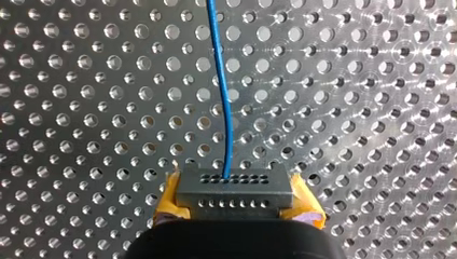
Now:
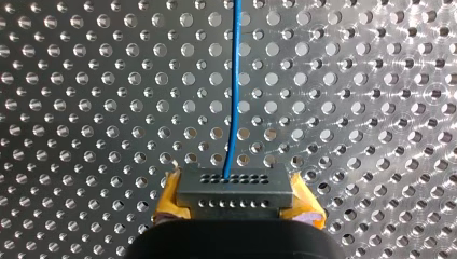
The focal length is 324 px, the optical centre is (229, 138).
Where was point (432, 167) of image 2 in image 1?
[423, 158]
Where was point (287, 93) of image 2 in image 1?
[278, 81]
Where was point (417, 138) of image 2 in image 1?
[409, 129]
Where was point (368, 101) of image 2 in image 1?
[361, 91]
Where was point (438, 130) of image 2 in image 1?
[430, 120]
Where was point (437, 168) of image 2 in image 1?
[427, 160]
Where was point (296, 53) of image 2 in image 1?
[289, 38]
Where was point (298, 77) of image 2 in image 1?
[290, 64]
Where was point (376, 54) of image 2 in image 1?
[371, 41]
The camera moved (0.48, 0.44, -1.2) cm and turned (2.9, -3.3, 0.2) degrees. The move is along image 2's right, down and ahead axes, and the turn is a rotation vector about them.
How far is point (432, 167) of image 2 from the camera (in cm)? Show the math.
Same point in image 1: (423, 158)
Lens distortion: small
Corrected for the turn = (423, 158) rotated by (-2.9, 3.3, -0.2) degrees = (450, 175)
Shift in x = 450 - 432 = 18 px
Pixels from centre = 450 - 229 = 221 px
Depth = (focal length * move right - pixels from centre * move ahead) / shift = (324 * 0.48 - 221 * (-1.2)) / 18 = (155.52 - (-265.2)) / 18 = 420.72 / 18 = 23.4 cm
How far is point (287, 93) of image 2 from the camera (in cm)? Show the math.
Same point in image 1: (278, 81)
Lens distortion: small
Corrected for the turn = (278, 81) rotated by (-2.9, 3.3, -0.2) degrees = (297, 97)
Shift in x = 297 - 287 = 10 px
Pixels from centre = 297 - 229 = 68 px
Depth = (focal length * move right - pixels from centre * move ahead) / shift = (324 * 0.48 - 68 * (-1.2)) / 10 = (155.52 - (-81.6)) / 10 = 237.12 / 10 = 23.7 cm
